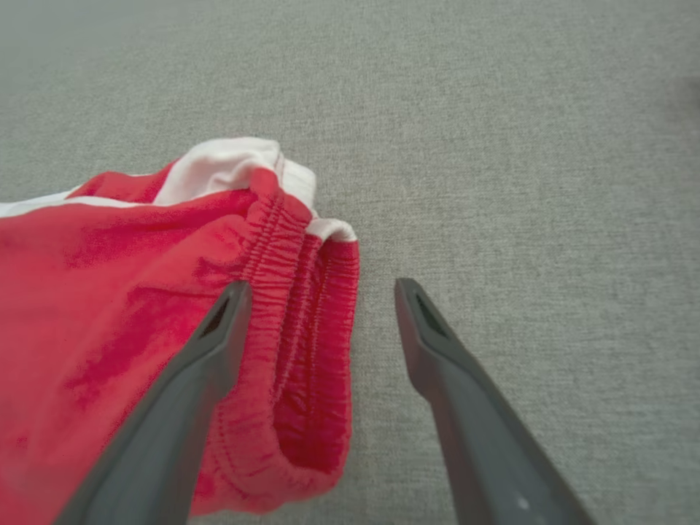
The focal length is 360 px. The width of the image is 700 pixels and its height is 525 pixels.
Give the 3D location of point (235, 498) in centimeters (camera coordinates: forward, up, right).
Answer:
(10.2, -7.0, -3.4)

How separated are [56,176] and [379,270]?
19.6cm

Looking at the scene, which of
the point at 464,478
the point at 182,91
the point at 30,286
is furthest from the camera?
the point at 182,91

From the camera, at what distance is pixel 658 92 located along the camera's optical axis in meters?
0.18

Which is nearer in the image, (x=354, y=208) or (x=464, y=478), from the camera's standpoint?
(x=464, y=478)

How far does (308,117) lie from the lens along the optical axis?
0.19 meters

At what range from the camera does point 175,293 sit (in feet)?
0.35

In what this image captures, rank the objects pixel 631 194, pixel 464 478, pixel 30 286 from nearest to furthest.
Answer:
pixel 464 478 < pixel 30 286 < pixel 631 194

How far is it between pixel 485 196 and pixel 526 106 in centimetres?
5.7

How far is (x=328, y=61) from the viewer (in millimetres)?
210

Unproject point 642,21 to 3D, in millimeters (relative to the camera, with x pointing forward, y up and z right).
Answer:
(206, 132, 160)

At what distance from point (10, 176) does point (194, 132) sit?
0.408ft

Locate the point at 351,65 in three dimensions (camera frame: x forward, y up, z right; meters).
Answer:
(0.206, 0.113, 0.001)

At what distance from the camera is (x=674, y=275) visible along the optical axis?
5.66 inches

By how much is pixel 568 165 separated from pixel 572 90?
4.8 cm

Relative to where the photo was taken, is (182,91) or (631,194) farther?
(182,91)

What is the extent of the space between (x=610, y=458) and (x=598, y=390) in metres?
0.02

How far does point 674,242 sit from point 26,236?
26.0 centimetres

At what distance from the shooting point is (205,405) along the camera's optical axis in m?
0.07

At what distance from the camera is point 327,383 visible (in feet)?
0.41

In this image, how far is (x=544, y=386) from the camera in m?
0.13

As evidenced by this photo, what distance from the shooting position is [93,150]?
19.6 cm
